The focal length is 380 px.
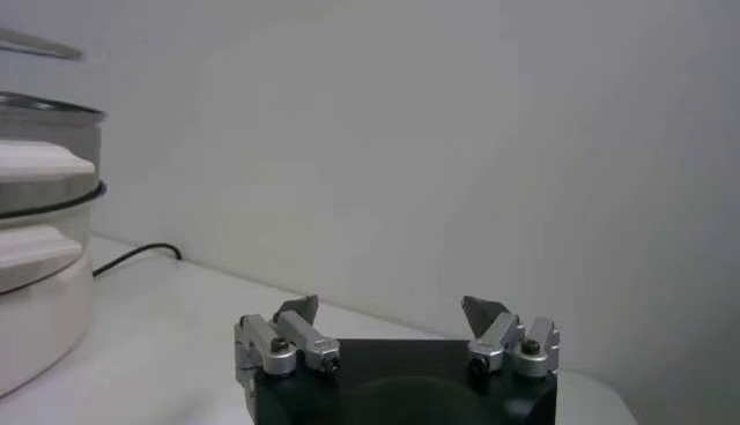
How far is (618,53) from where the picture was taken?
420 millimetres

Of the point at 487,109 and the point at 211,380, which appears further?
the point at 487,109

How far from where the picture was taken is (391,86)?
1.611ft

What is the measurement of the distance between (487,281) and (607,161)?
0.201 m

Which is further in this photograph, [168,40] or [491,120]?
[168,40]

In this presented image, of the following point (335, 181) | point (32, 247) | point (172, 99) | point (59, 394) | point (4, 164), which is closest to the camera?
point (4, 164)

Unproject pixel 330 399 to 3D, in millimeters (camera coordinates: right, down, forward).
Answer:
(-15, 61, 129)

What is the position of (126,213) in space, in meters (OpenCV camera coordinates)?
(-0.416, -0.007, 0.639)

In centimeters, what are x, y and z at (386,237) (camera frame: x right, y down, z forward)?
(1.7, 2.8, 52.5)

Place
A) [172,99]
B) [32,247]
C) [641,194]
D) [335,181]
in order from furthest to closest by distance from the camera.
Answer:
[172,99], [335,181], [641,194], [32,247]

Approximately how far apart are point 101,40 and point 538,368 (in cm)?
75.1

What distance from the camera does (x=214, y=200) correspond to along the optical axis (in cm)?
58.9

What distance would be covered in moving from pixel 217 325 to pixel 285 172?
8.79 inches

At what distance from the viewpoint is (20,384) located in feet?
0.973

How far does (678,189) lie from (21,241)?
1.970 ft

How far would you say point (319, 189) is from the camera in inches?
21.24

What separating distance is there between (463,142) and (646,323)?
0.310 m

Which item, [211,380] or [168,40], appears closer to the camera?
[211,380]

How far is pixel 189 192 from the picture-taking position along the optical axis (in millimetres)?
599

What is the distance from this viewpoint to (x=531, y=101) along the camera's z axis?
0.450 metres

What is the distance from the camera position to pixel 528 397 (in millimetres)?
135

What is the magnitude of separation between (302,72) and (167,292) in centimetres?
34.5

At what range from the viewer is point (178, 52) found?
0.567 m
